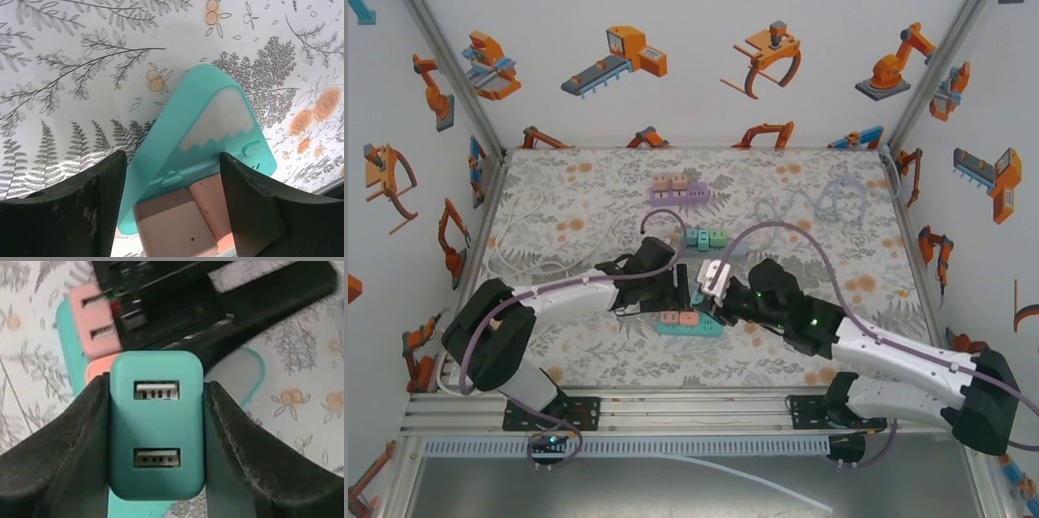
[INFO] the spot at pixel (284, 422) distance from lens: 0.35 m.
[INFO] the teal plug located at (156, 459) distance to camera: 0.13 m.
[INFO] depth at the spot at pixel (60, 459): 0.09 m.
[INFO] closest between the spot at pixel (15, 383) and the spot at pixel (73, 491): The spot at pixel (73, 491).
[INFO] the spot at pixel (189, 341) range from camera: 0.20 m.
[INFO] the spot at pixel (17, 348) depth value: 0.32 m.
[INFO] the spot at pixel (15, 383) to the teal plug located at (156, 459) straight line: 0.21 m.
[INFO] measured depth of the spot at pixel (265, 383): 0.35 m.
